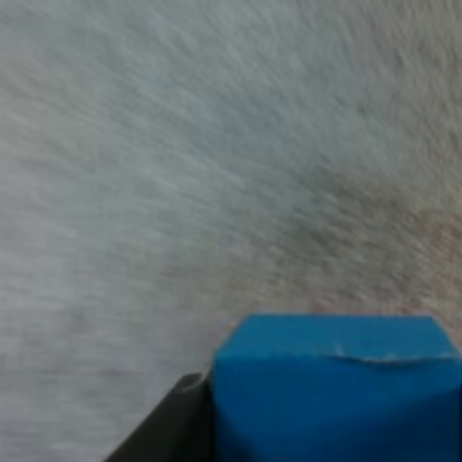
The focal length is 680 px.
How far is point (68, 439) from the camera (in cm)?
21.5
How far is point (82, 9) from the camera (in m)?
0.209
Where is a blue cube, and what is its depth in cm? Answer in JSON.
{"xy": [327, 400], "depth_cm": 10.1}
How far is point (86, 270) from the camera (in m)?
0.213
